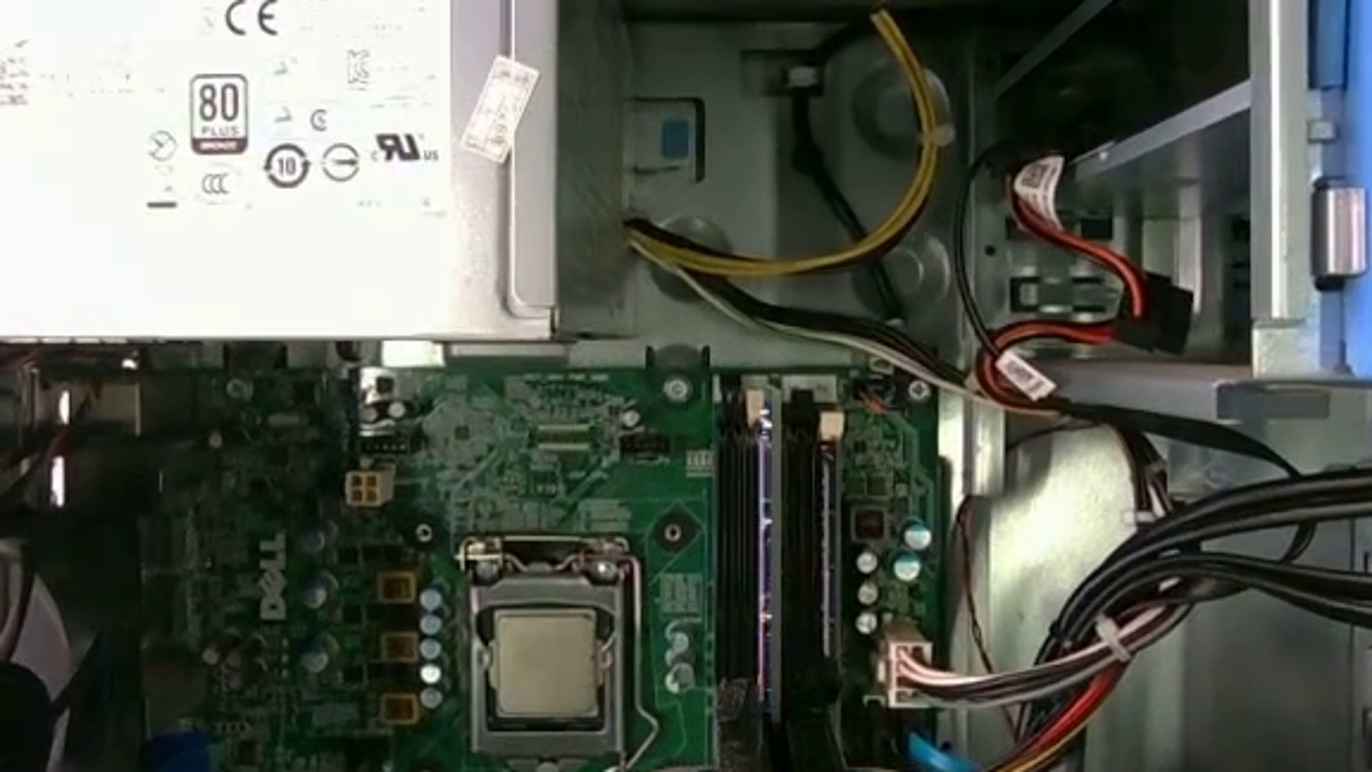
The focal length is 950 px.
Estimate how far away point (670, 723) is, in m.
0.284
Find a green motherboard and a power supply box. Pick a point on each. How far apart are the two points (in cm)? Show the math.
Green motherboard: at (456, 596), depth: about 28.4 cm
Power supply box: at (258, 32), depth: about 14.2 cm
Offset in the image plane: about 12.2 cm
Depth offset = 28.4 - 14.2 = 14.2 cm
Total distance = sqrt(offset in the image plane^2 + depth offset^2) = sqrt(12.2^2 + 14.2^2) = 18.7 cm
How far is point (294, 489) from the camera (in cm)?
28.4
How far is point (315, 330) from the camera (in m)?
0.143
